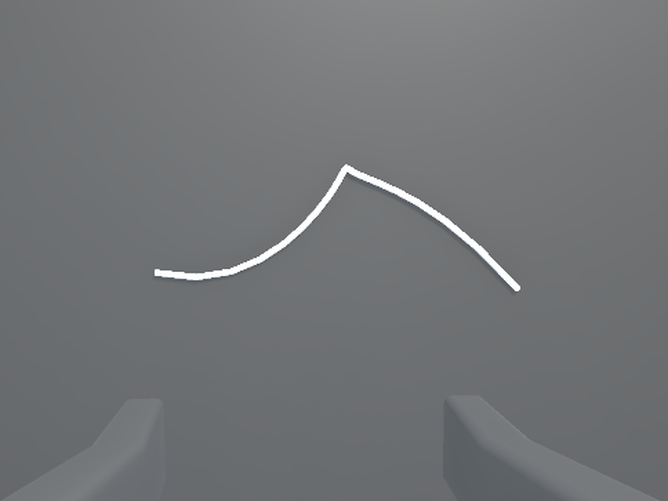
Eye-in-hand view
the spot at <567, 268> side-to-side offset from the gripper axis ... 21.8 cm right
the spot at <567, 108> side-to-side offset from the gripper axis ... 21.2 cm right
the spot at <567, 268> depth value ... 42.5 cm
approach-axis distance from fingertips to the spot at <567, 108> ... 28.0 cm
tool-frame up/down offset to the spot at <567, 108> ... 11.2 cm up
